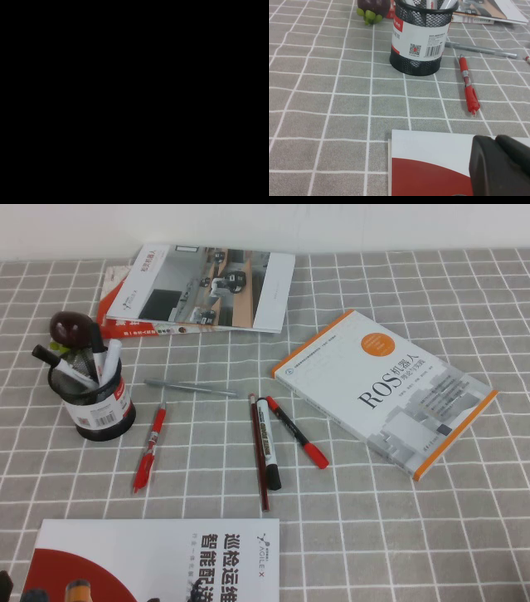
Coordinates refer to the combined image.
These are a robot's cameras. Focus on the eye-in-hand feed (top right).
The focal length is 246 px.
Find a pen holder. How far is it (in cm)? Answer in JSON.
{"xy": [420, 37], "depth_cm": 33.5}
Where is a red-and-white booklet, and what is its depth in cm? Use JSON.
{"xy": [432, 163], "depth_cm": 25.2}
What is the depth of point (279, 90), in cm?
31.8
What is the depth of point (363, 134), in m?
0.277
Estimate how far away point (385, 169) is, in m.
0.246
